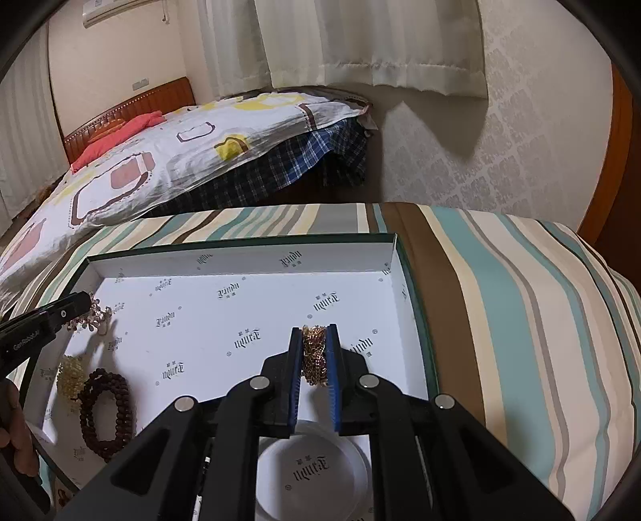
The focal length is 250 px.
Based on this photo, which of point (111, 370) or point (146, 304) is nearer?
point (111, 370)

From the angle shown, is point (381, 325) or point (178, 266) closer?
point (381, 325)

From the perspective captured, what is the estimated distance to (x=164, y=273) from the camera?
0.668 feet

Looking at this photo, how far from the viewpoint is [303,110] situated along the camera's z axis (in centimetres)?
58.0

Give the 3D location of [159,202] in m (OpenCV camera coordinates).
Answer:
(-0.345, -0.164, 0.459)

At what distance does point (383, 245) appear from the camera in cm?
16.7

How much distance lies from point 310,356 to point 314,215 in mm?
192

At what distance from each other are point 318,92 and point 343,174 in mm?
342

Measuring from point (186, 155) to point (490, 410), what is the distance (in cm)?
68.5

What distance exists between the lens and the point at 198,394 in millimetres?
129

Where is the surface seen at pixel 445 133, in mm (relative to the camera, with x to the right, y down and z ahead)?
(369, -391, 523)

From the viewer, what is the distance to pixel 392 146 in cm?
69.8

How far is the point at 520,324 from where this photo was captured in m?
0.129

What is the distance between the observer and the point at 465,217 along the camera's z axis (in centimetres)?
25.8

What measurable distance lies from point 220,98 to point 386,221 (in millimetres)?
1521

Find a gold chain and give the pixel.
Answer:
(313, 352)

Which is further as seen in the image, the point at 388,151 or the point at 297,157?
the point at 388,151

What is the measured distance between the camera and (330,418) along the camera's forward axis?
0.377ft
